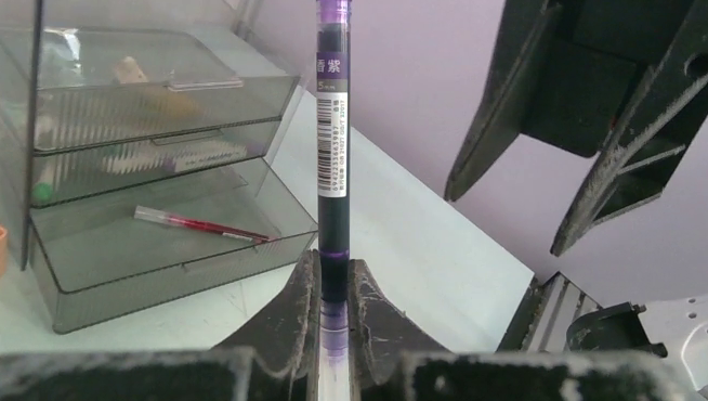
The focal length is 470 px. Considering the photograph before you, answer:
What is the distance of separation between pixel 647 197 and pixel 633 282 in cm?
57.6

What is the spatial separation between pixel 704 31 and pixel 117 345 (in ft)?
1.264

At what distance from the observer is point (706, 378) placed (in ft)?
1.207

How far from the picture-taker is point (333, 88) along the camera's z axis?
126 millimetres

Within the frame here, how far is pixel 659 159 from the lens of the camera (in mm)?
202

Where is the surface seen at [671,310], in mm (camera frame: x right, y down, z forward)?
(269, 93, 393)

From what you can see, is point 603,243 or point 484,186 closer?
point 603,243

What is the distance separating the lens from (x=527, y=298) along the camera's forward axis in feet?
2.135

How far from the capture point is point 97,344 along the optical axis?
33.4 centimetres

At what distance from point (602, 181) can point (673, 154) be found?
2.15 inches

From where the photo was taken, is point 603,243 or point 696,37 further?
point 603,243

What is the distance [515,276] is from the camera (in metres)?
0.677

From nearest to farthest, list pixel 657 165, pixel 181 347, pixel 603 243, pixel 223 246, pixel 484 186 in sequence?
pixel 657 165, pixel 181 347, pixel 223 246, pixel 603 243, pixel 484 186

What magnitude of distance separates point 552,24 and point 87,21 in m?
0.425

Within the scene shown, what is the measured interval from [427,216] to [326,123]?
22.73 inches

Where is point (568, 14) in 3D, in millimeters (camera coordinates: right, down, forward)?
(93, -81, 205)

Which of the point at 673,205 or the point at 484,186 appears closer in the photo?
the point at 673,205

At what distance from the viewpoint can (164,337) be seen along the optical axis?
0.362 metres

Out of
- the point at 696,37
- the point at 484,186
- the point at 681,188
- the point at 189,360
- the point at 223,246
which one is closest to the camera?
the point at 189,360

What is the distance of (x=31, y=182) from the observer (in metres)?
0.304

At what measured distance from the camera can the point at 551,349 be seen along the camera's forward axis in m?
0.580

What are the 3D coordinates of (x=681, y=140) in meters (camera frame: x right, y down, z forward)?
(0.137, -0.025, 0.196)

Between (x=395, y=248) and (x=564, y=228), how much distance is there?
43.0cm
